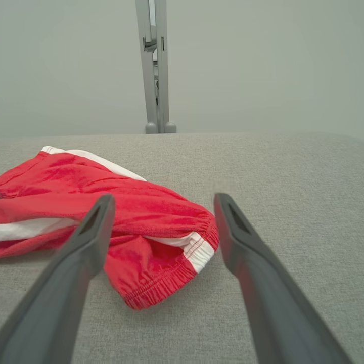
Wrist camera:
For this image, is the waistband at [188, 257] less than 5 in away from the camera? No
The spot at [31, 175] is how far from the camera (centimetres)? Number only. 31.0
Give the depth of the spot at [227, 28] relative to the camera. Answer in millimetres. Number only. 702
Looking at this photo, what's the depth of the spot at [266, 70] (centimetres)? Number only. 76.7
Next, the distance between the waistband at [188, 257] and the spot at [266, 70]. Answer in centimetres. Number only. 72.6
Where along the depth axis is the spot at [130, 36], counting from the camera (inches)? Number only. 27.9
